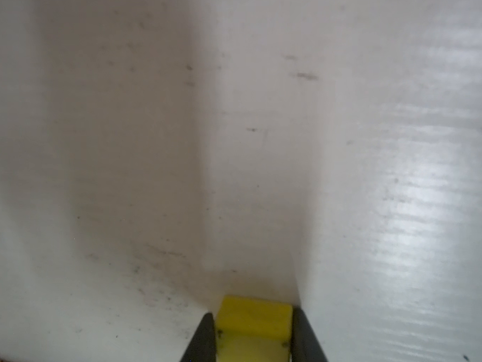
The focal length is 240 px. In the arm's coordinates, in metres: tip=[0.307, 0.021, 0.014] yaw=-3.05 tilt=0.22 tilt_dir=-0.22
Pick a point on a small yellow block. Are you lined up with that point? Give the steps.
Small yellow block: at (254, 317)
Going straight down, the gripper lands at: (250, 321)
Gap right in the image ≈ 0.003 m
Gap up in the image ≈ 0.007 m
Image right, in the arm's axes = (cos(yaw), sin(yaw)) = (cos(-3.05), sin(-3.05)) = (-0.996, -0.091)
Image up, in the arm's axes = (-sin(yaw), cos(yaw)) = (0.091, -0.996)
Move = gap right · image right + gap up · image up = 0.003 · (-0.996, -0.091) + 0.007 · (0.091, -0.996) = (-0.002, -0.007) m
Target = tip + move = (0.307, 0.021) + (-0.002, -0.007) = (0.305, 0.014) m
Distance to move = √((-0.002)² + (-0.007)²) = 0.007 m
Lined up (within 0.02 m)? 0.007 < 0.02, so yes
